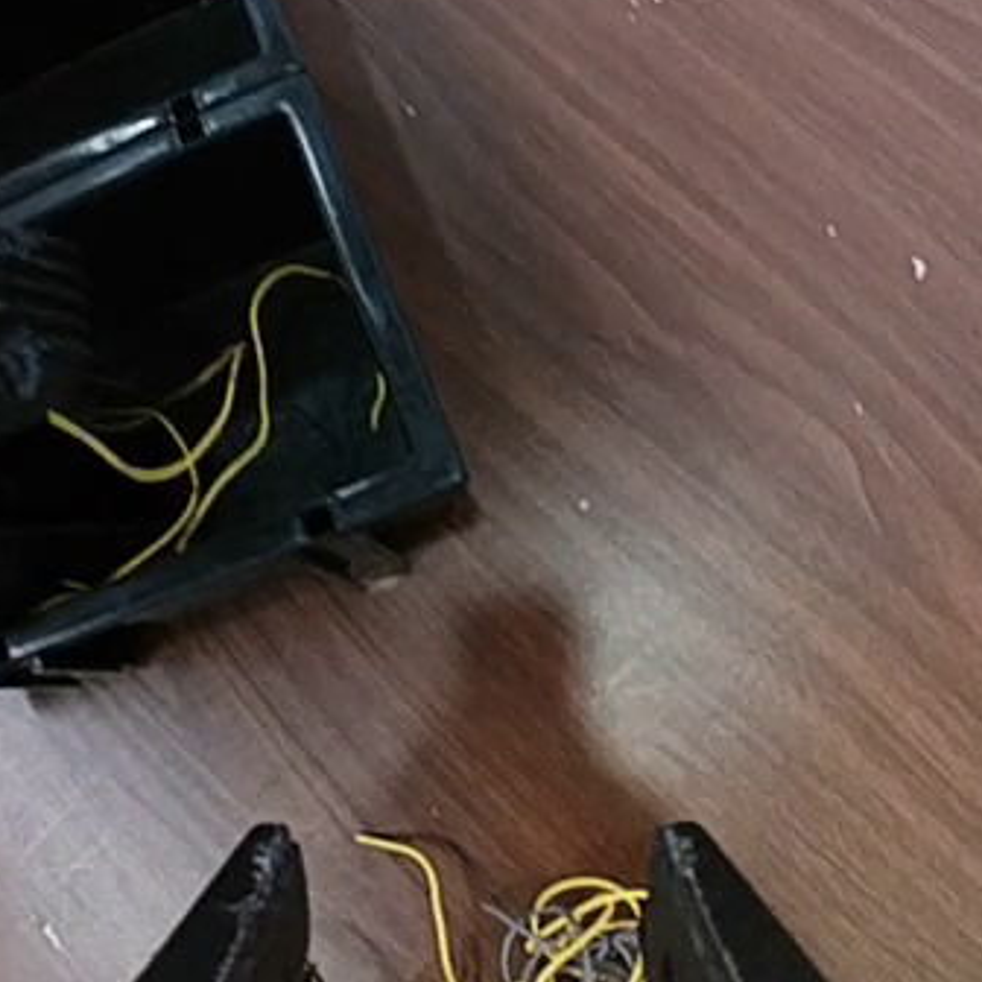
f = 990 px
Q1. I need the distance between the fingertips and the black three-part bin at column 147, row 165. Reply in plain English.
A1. 20.9 centimetres away.

